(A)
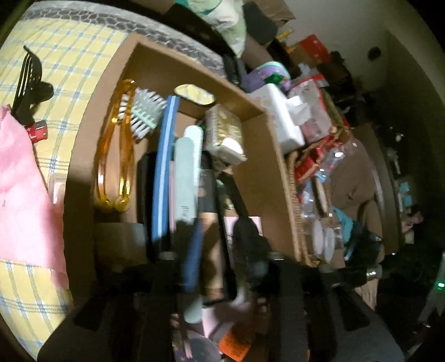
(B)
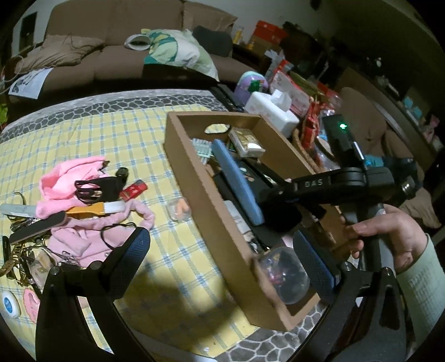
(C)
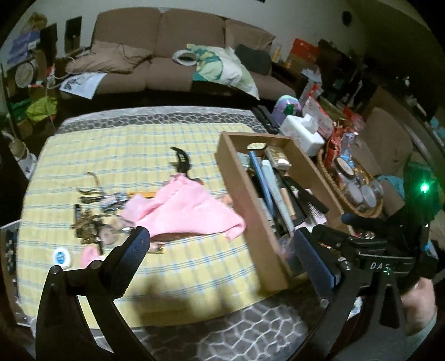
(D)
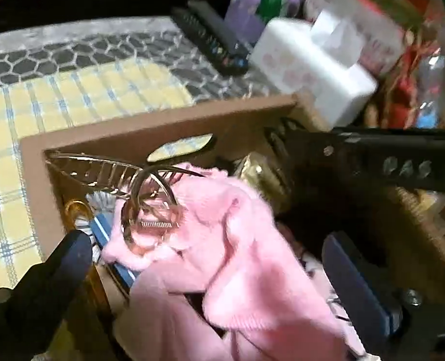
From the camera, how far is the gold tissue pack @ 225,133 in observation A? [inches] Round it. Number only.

9

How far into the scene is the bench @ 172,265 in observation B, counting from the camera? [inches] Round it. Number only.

8

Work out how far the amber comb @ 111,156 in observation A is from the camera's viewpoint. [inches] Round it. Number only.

6

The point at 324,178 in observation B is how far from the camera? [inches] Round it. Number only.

6

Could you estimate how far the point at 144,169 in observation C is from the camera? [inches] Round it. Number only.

15

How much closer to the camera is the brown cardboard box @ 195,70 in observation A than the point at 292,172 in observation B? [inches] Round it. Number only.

7

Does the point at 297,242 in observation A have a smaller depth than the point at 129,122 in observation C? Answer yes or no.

Yes

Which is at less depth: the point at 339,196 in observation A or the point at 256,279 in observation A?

point at 256,279 in observation A

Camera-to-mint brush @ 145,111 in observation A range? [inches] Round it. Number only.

7

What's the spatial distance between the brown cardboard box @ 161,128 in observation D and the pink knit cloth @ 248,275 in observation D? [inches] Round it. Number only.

4

